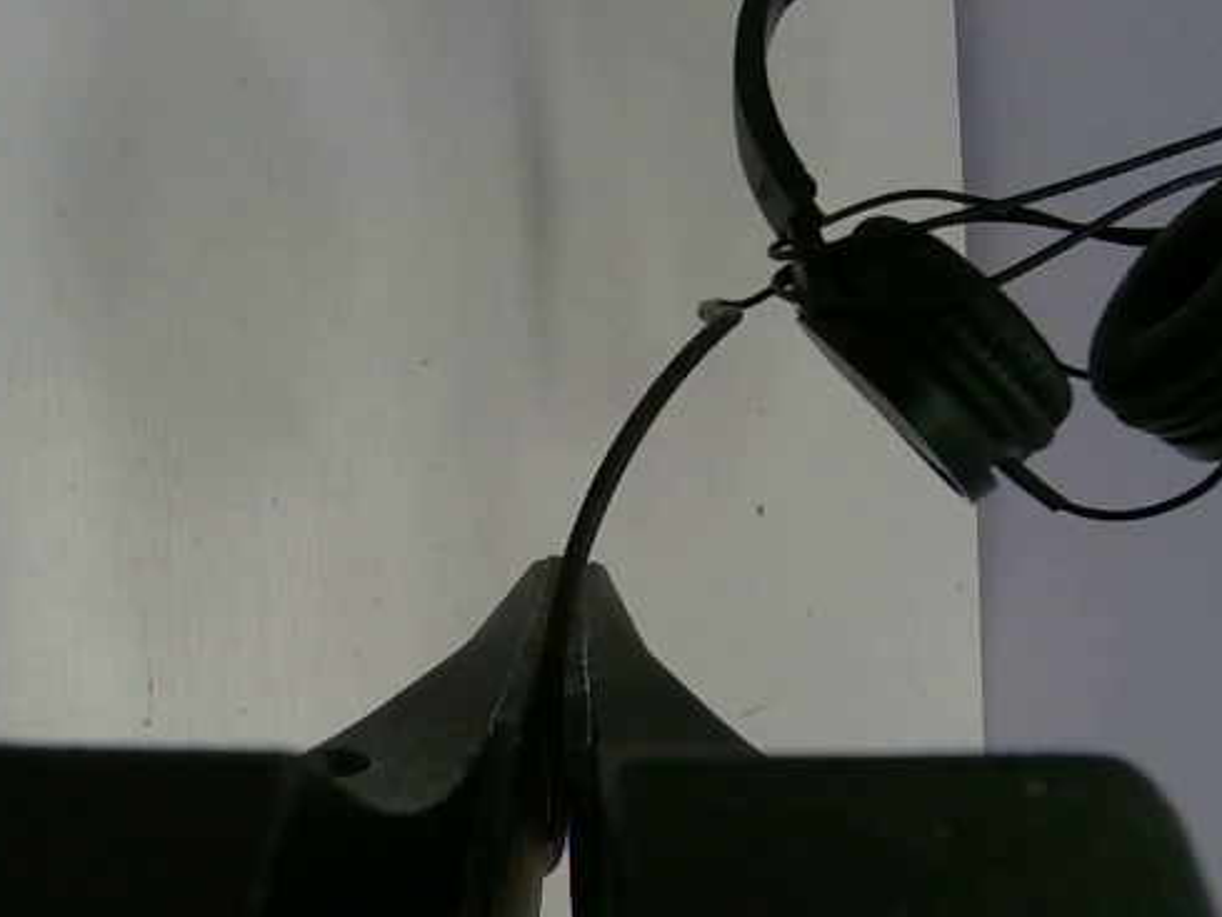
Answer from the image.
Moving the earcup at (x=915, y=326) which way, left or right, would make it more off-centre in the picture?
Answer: right
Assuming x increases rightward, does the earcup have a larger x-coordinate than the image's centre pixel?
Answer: yes
